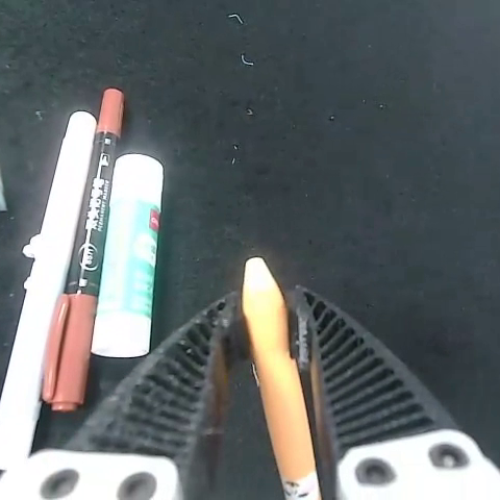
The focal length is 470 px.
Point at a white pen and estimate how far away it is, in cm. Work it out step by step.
Pixel: (42, 301)
Endpoints: (3, 469), (76, 113)
Apparent size = sqrt((76 - 3)^2 + (469 - 113)^2) = 363 px
True size ≈ 13.9 cm
Depth = focal length * true size / apparent size = 470 * 13.9 / 363 = 18.0 cm
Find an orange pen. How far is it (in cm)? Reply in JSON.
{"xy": [271, 353], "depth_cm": 12.8}
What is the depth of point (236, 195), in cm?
22.4
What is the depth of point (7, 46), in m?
0.218
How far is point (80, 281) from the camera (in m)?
0.174
